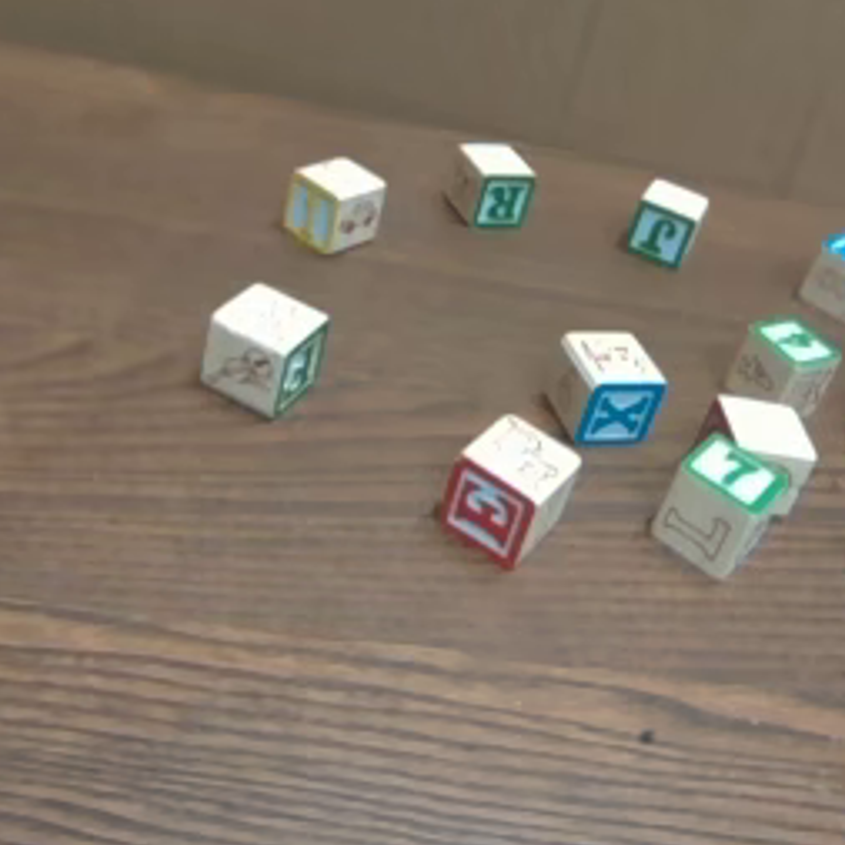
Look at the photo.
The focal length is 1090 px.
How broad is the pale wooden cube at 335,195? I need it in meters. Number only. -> 0.040
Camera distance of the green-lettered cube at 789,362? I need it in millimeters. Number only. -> 429
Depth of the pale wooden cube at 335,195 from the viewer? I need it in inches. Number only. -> 18.0
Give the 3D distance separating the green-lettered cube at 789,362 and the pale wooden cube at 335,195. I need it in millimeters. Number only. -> 196
